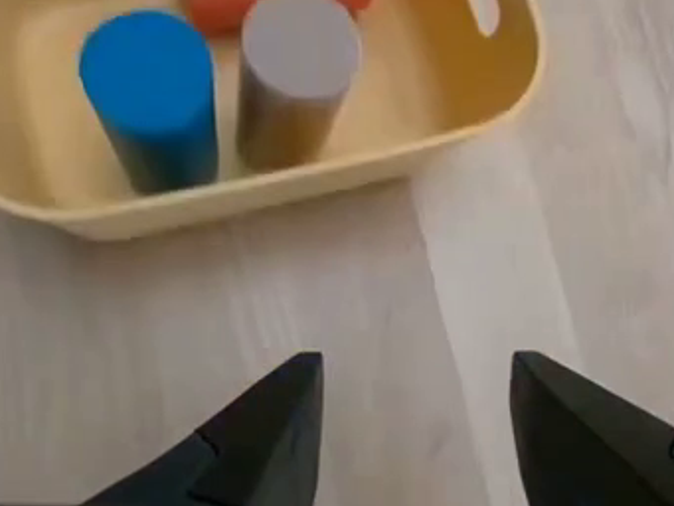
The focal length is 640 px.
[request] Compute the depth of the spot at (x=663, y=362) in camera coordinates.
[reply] 22.4 cm
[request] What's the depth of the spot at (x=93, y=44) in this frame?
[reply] 14.9 cm
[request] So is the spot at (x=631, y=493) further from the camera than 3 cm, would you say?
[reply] yep
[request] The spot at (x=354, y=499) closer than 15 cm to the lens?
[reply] nope
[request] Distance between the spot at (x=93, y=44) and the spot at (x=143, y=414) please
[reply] 10.5 cm
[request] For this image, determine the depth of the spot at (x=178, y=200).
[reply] 14.7 cm
